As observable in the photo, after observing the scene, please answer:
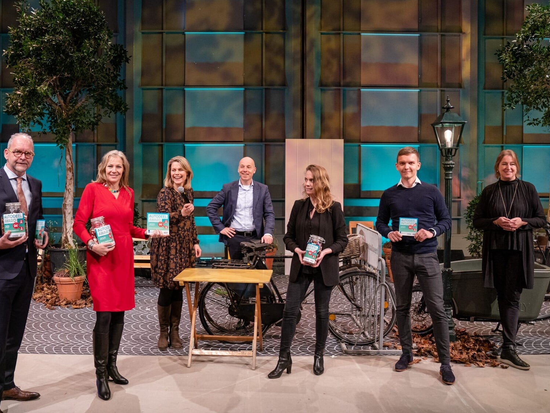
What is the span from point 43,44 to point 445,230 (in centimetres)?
521

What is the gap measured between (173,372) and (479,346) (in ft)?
8.45

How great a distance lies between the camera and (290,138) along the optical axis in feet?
27.8

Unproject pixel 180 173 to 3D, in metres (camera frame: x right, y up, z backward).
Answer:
(-0.80, 0.28, -4.30)

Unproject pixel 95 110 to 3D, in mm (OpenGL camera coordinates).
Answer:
(-3170, 1697, -8938)

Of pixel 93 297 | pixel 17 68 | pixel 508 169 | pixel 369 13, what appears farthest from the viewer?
pixel 369 13

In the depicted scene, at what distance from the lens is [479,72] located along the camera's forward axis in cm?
910

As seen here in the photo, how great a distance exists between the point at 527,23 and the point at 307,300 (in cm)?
471

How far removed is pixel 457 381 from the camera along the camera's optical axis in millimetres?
3752

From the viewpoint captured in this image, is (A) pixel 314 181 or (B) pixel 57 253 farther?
(B) pixel 57 253

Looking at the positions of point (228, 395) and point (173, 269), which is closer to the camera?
point (228, 395)

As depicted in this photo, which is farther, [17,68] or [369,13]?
[369,13]

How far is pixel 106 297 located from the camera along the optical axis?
3.32 metres

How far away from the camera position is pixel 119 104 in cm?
720

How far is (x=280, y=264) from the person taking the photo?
833 centimetres

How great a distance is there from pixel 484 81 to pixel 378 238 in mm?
6115

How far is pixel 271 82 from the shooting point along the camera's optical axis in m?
8.89

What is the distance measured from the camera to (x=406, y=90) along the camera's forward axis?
8.98m

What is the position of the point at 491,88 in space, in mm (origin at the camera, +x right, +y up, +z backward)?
(3760, 2058, -9088)

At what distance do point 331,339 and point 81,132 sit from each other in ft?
17.3

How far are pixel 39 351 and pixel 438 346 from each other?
10.6 ft

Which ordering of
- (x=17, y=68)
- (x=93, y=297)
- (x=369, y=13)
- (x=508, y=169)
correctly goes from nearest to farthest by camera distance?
(x=93, y=297)
(x=508, y=169)
(x=17, y=68)
(x=369, y=13)

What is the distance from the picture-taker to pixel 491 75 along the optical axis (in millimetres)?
9104
